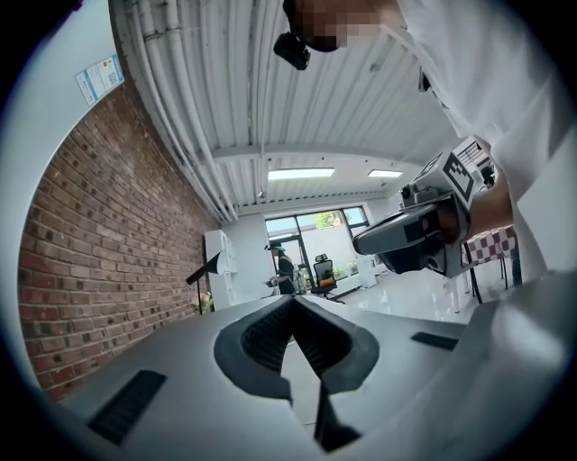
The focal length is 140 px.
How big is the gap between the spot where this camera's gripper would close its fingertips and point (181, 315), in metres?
1.547

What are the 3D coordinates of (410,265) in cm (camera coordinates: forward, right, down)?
(15.1, 17.0, 5.2)

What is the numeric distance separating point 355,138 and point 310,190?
1767mm

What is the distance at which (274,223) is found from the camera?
393.5 centimetres

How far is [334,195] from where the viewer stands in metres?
4.204

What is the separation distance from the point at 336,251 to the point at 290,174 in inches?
112.46

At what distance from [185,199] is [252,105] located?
1439mm

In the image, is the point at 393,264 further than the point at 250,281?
No

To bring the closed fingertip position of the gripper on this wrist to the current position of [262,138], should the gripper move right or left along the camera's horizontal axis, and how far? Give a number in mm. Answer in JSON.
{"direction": "left", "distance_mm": 350}

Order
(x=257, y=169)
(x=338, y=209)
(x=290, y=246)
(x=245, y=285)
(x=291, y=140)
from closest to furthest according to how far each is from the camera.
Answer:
(x=291, y=140) < (x=257, y=169) < (x=245, y=285) < (x=290, y=246) < (x=338, y=209)

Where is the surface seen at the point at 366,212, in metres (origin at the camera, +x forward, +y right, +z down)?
(4.540, 2.775, -0.554)

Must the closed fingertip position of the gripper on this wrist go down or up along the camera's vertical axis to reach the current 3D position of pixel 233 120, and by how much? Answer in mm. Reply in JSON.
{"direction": "up", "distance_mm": 1404}

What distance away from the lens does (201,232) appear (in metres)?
1.943

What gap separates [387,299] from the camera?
220.5 cm

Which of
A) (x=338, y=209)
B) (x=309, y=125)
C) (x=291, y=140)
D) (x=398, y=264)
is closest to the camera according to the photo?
(x=398, y=264)

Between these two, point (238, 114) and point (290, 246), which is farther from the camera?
point (290, 246)

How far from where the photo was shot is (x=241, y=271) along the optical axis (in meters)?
3.043

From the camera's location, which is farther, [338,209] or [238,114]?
[338,209]

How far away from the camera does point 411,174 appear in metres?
3.225

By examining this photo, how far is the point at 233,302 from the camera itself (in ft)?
6.011

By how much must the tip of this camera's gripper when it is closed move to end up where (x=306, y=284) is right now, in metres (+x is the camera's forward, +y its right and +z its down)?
(3.400, 0.453, 1.494)

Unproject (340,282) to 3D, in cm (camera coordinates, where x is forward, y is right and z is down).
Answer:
(345.1, 137.7, 148.7)

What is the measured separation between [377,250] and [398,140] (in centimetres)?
351.7

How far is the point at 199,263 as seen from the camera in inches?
66.16

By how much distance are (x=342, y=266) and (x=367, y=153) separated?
10.207ft

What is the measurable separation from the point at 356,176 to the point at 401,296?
120.94 inches

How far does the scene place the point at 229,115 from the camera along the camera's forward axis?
4.212 ft
